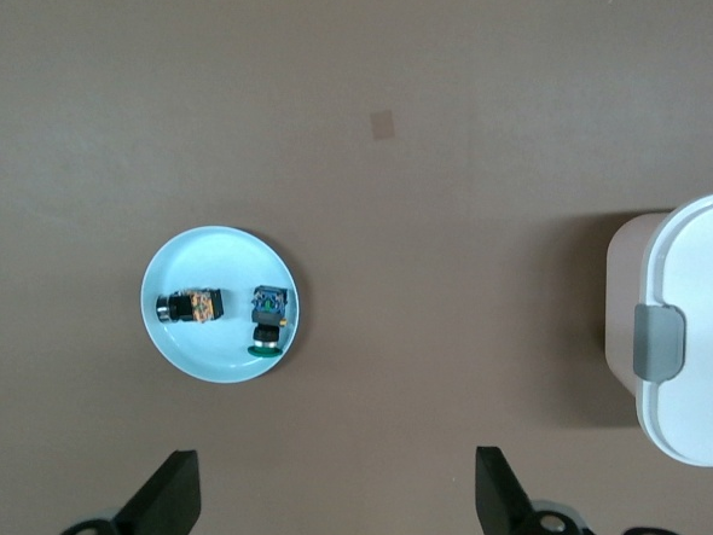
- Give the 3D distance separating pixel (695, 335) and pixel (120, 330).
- 59.9cm
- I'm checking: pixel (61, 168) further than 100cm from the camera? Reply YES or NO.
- NO
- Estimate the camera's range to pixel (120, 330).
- 57.2cm
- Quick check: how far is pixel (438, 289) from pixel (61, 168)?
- 45.6cm
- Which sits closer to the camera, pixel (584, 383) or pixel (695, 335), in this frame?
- pixel (695, 335)
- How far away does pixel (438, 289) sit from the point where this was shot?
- 53.3cm
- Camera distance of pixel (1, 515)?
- 62.1cm
